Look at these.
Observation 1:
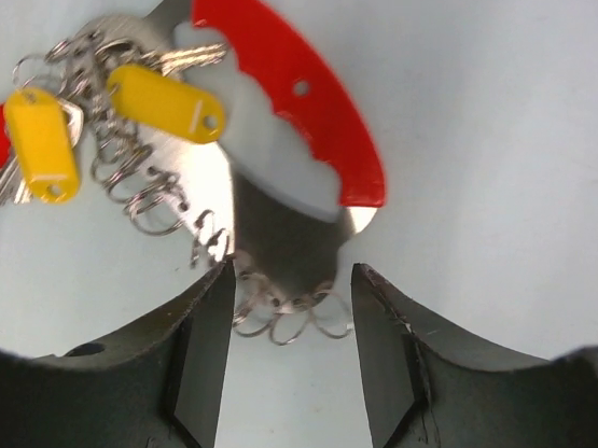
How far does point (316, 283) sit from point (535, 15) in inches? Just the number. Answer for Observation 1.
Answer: 5.7
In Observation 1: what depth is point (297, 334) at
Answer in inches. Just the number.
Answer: 7.7
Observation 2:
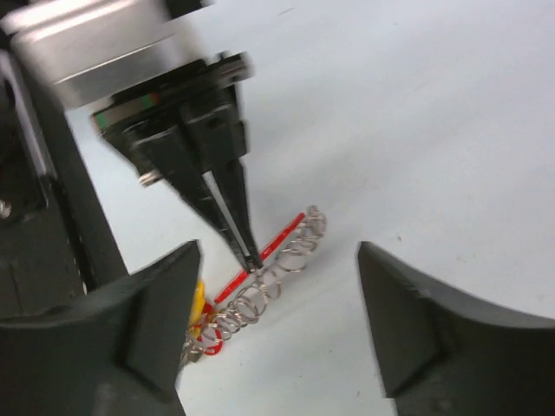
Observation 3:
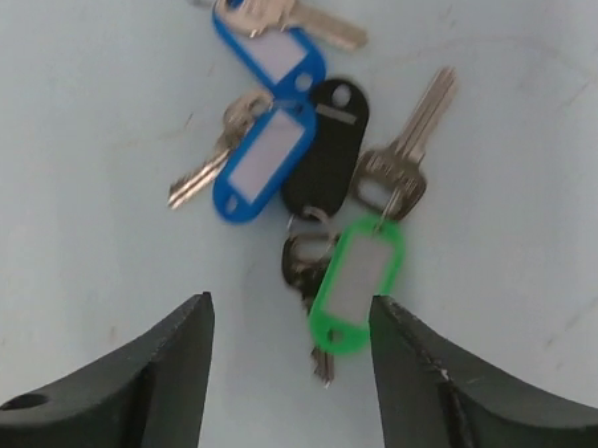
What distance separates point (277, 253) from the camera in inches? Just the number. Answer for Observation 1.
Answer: 7.4
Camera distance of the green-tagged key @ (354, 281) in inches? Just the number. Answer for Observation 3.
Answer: 7.0
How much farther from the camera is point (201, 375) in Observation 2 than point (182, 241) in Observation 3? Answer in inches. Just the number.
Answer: 4.0
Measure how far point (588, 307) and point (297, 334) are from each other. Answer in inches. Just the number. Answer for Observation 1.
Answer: 5.2
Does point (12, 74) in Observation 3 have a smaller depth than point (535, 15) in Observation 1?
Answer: No
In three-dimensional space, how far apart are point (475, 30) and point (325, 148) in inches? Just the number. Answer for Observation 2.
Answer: 10.5
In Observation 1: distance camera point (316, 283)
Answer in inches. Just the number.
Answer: 7.5
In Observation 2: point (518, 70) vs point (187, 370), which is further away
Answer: point (518, 70)
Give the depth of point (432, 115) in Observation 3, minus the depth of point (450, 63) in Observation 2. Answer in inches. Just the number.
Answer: -9.3
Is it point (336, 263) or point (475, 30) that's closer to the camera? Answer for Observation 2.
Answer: point (336, 263)
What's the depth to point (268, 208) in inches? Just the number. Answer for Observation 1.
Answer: 7.3
